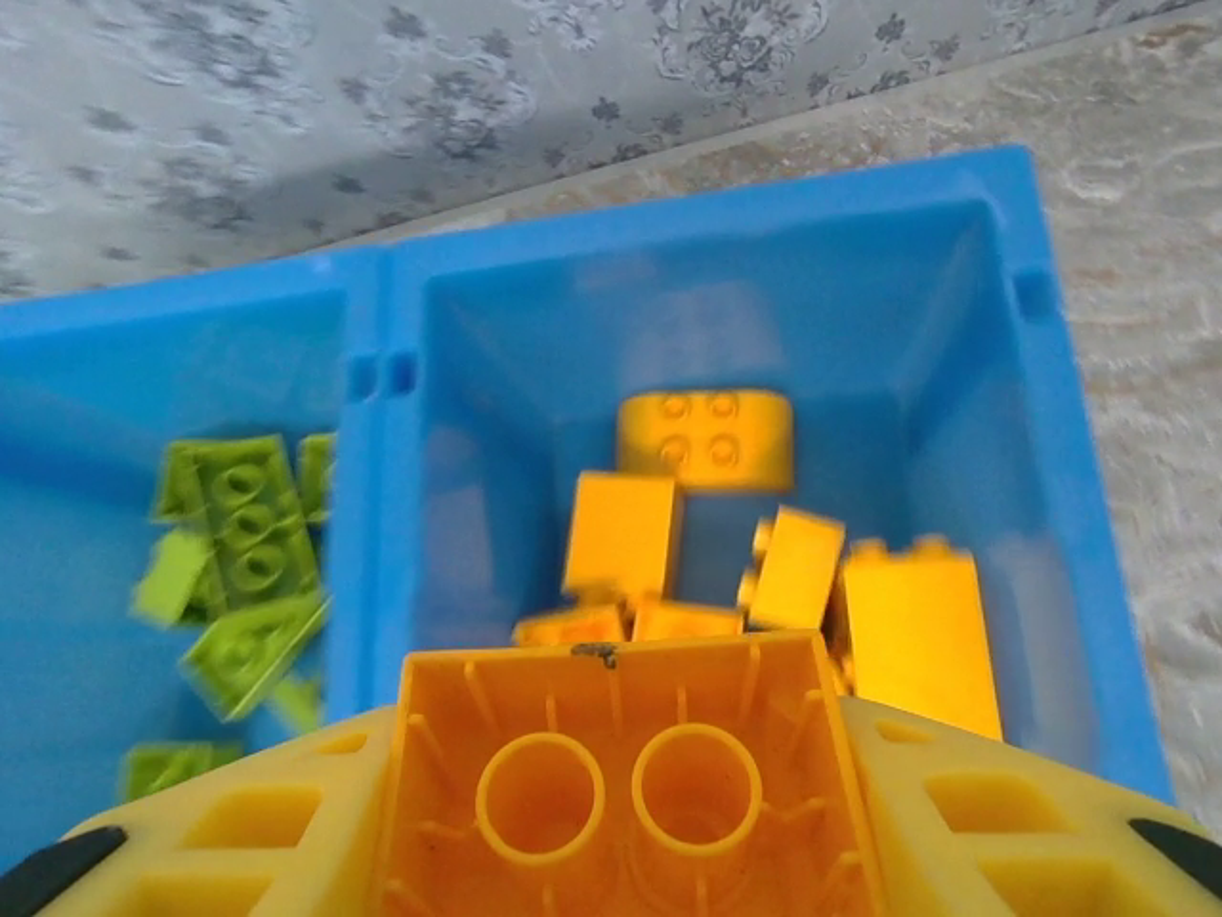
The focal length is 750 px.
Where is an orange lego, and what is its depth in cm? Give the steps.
Pixel: (722, 440)
Edges: (619, 440), (793, 440)
Size in pixels = 793 - 619 = 174 px
Real size: about 6.0 cm
Distance from the camera = focal length * real size / size in pixels = 750 * 6.0 / 174 = 25.9 cm
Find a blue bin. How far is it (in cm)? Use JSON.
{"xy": [111, 373], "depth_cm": 22.5}
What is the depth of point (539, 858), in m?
0.069
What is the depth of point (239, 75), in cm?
26.1
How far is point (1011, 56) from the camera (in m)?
0.297
